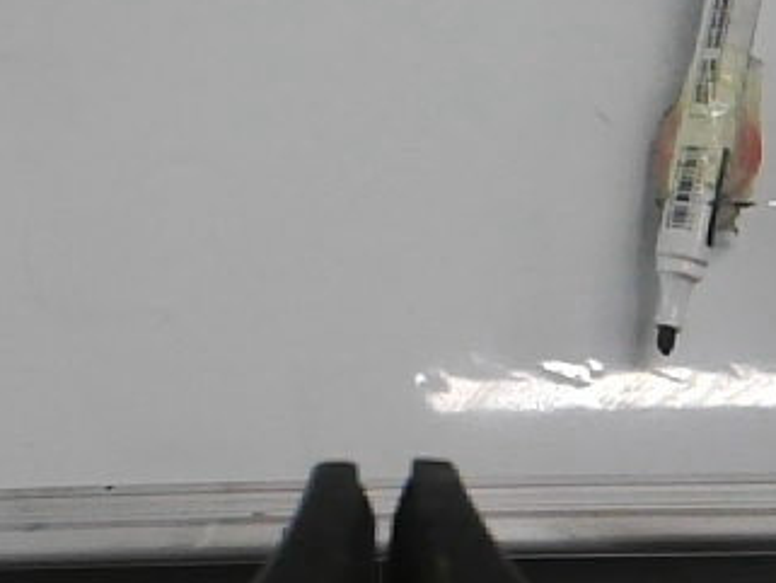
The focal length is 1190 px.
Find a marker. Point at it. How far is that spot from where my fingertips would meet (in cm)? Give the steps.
Where the fingertips would meet: pixel (379, 547), depth ≈ 11.6 cm
Marker: pixel (716, 146), depth ≈ 32.8 cm
Ahead = object depth − fingertip depth = 32.8 − 11.6 = 21.2 cm
Right of the fingertips ≈ 9.2 cm
Down from the fingertips ≈ -5.0 cm
Total distance = √(ahead² + right² + down²) = √(21.2² + 9.2² + (-5.0)²) = 23.6 cm
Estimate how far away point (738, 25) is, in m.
0.333
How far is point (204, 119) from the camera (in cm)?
35.0
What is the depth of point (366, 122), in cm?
35.1
